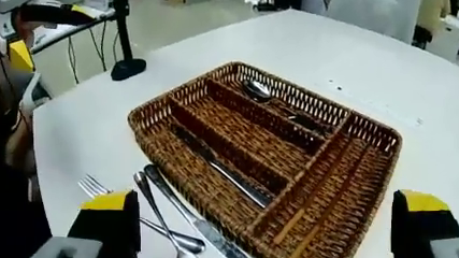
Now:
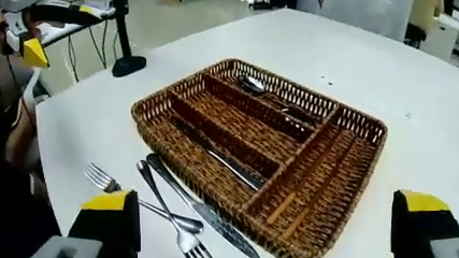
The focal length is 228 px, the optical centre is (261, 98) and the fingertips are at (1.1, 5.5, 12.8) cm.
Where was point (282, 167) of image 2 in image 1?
[291, 183]
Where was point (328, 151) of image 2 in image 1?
[338, 161]
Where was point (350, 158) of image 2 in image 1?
[362, 170]
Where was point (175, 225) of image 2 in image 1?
[175, 243]
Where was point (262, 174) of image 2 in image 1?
[269, 189]
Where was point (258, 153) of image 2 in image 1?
[264, 166]
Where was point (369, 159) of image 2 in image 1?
[382, 171]
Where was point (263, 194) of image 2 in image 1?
[271, 212]
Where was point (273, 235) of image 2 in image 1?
out of view
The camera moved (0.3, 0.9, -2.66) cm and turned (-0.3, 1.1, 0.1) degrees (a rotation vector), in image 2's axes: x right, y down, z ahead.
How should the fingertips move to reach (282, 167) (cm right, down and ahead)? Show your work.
In image 1: (291, 183)
Lens distortion: too large to triangulate
Depth ≈ 26.3 cm
Right of the camera ≈ 2.5 cm
Down from the camera ≈ 8.3 cm
From the fingertips = (right, down, depth) - fingertips = (2.5, 8.3, 26.3) - (1.1, 5.5, 12.8) = (1.4, 2.8, 13.5) cm
Between the fingers? no
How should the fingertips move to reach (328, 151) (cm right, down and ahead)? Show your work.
In image 1: (338, 161)
Lens distortion: small
Corrected for the turn = (338, 161) rotated by (0.3, -1.1, -0.1) degrees = (333, 159)
Disparity in y = 159 - 151 = 8 px, too small to triangulate
Depth ≈ 34.2 cm
Right of the camera ≈ 10.6 cm
Down from the camera ≈ 8.3 cm
From the fingertips = (right, down, depth) - fingertips = (10.6, 8.3, 34.2) - (1.1, 5.5, 12.8) = (9.5, 2.8, 21.4) cm
Between the fingers? no
